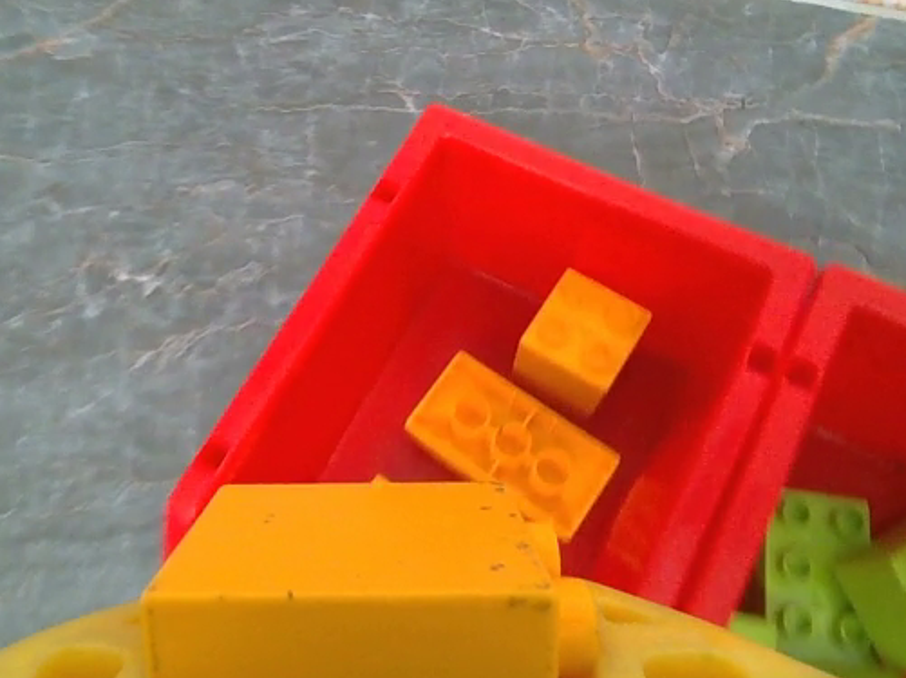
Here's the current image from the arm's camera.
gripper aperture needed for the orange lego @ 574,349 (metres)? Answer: I'd say 0.030 m.
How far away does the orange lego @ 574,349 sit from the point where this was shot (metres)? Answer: Maybe 0.224 m.
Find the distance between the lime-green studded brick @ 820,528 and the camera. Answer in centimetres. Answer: That's 21.5 cm.
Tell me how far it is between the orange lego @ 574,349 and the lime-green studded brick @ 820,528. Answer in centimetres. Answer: Estimated: 9.2 cm.
